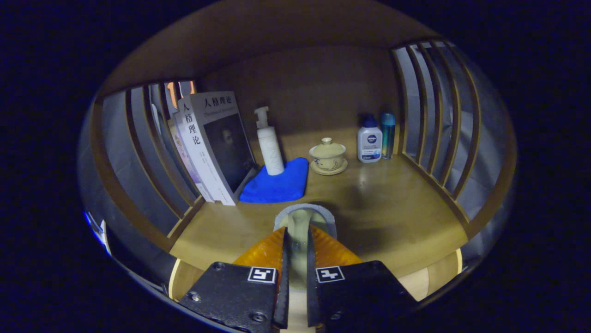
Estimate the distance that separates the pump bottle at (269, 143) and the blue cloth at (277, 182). roughly 10.7 cm
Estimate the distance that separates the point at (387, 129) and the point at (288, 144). roughly 26.2 cm
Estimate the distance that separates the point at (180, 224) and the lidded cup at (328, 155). roughly 36.9 cm
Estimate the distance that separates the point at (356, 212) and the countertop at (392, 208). roughly 6.8 cm
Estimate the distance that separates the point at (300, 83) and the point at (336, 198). roughly 30.4 cm
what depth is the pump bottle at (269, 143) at I'd estimate 33.7 cm.
